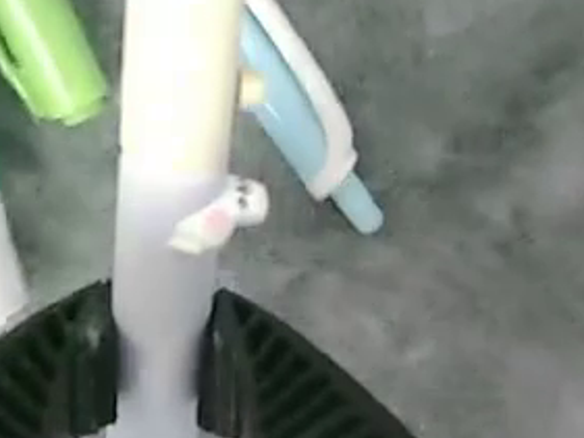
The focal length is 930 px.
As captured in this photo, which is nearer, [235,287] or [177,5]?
[177,5]

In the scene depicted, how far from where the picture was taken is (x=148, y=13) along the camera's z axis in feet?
0.337

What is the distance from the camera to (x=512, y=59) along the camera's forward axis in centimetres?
16.6

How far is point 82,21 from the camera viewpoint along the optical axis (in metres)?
0.155

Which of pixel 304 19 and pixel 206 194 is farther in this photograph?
pixel 304 19

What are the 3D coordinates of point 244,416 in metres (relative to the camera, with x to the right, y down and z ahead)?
(-0.006, 0.024, 0.116)

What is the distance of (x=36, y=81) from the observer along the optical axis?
0.491 feet

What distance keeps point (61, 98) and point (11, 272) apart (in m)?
0.032

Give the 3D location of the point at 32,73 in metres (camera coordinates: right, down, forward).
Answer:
(-0.042, -0.024, 0.149)

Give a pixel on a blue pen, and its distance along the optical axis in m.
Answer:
(312, 142), 0.162 m

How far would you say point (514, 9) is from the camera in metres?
0.163

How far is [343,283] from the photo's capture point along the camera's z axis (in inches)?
6.87

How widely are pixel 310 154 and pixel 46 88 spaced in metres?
0.046

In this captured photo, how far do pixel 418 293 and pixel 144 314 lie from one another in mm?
67

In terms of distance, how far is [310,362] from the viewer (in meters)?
0.121

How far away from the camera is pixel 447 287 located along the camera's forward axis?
0.177 m

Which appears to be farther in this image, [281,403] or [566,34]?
[566,34]

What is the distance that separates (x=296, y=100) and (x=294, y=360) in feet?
0.178
